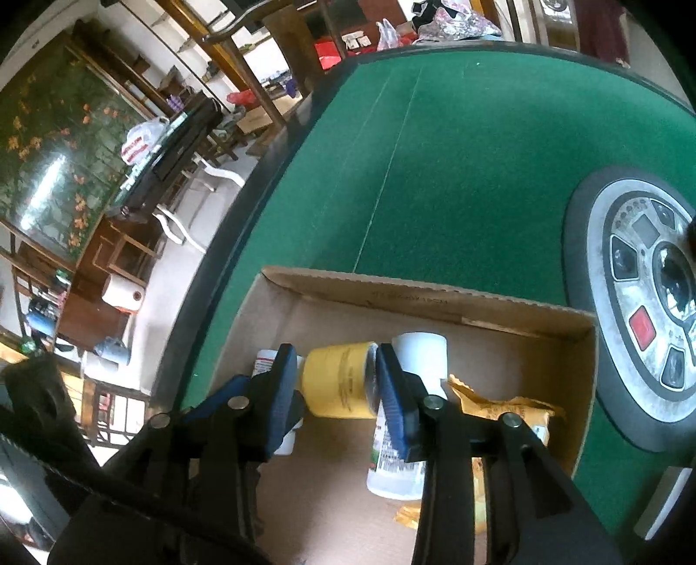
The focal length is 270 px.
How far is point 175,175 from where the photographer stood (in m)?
1.145

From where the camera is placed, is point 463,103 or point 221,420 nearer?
point 221,420

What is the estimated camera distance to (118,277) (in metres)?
1.739

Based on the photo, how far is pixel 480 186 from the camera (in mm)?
166

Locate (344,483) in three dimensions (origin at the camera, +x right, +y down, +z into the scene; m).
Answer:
(0.006, 0.112, 0.123)

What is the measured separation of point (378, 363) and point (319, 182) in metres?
0.193

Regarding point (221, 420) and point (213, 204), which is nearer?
point (221, 420)

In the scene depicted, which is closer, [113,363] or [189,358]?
[189,358]

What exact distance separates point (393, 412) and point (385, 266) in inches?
4.43

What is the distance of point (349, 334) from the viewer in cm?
16.5

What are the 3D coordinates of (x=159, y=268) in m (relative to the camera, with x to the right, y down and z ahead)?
(-1.511, -0.158, 1.961)

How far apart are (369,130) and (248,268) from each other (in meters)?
0.190

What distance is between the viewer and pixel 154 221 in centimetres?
206.5

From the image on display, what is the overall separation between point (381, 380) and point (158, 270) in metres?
2.418

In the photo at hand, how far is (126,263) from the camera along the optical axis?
1867mm

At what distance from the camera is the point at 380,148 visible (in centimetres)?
22.9

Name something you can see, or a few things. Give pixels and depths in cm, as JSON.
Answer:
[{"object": "green worktop", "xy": [457, 174], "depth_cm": 17.9}, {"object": "cardboard box", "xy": [435, 300], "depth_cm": 12.4}]

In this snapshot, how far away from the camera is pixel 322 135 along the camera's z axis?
0.935 ft
